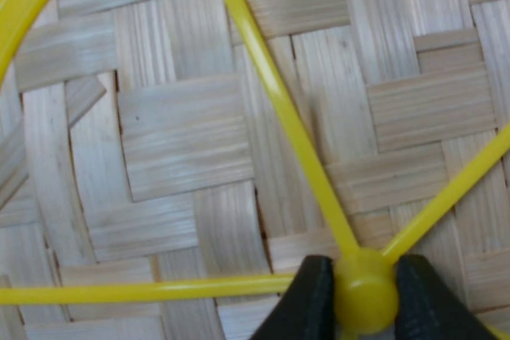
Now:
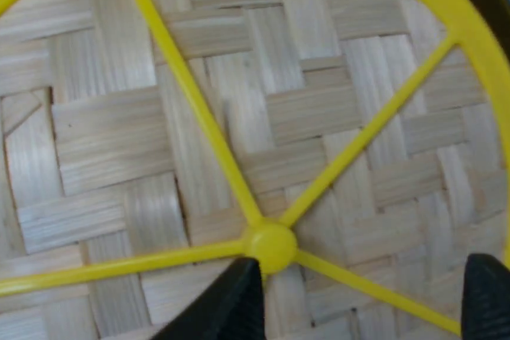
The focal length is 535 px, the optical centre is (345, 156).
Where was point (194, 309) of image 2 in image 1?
on the gripper
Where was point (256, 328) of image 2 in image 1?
on the gripper
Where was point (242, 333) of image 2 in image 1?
on the gripper
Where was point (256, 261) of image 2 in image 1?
on the gripper
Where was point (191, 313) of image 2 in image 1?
on the gripper
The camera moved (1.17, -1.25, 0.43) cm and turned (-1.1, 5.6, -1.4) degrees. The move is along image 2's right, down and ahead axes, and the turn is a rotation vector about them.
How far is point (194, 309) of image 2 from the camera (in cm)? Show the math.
Same point in image 1: it moves with the camera, so can't triangulate
Estimated depth ≈ 9.1 cm
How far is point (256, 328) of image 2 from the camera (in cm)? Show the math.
Same point in image 1: it moves with the camera, so can't triangulate
Estimated depth ≈ 10.7 cm
